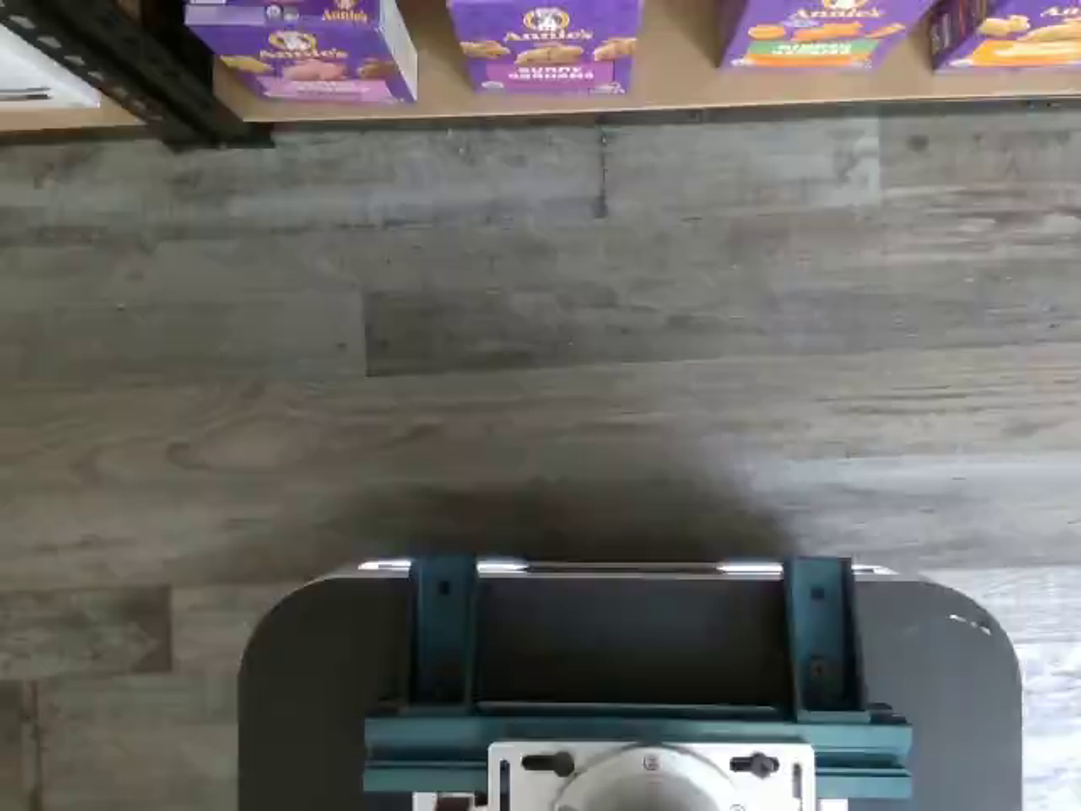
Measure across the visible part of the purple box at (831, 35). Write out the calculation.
Actual size: about 14.3 cm
Edges: (728, 35), (907, 35)
Apparent size = 907 - 728 = 179 px
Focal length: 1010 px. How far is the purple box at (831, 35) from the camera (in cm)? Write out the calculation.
Depth = focal length * actual size / apparent size = 1010 * 14.3 / 179 = 80.7 cm
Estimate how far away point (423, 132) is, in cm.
99.4
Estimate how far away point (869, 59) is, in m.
0.885
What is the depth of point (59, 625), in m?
0.993
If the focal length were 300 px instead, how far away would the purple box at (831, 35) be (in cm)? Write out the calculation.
Depth = focal length * actual size / apparent size = 300 * 14.3 / 179 = 24.0 cm
